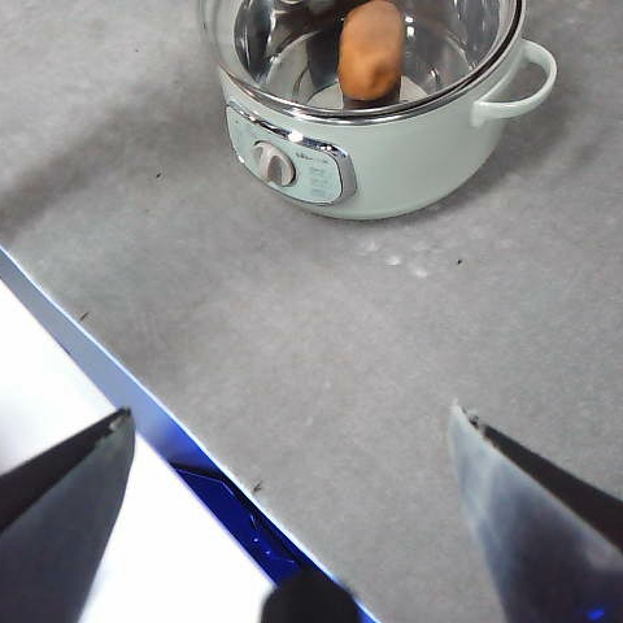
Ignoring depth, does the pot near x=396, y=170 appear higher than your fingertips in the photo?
Yes.
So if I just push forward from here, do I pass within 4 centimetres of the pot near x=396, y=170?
no
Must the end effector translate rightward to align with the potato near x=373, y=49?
yes
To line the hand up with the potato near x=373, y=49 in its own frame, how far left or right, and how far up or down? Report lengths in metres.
It's 0.058 metres to the right and 0.096 metres up in the gripper's frame.
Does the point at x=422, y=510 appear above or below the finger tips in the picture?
In the picture, the point at x=422, y=510 is below the finger tips.
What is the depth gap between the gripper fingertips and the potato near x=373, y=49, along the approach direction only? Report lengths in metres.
About 0.399 metres, forward only.
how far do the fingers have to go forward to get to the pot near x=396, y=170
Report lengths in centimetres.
Approximately 33.4 centimetres.
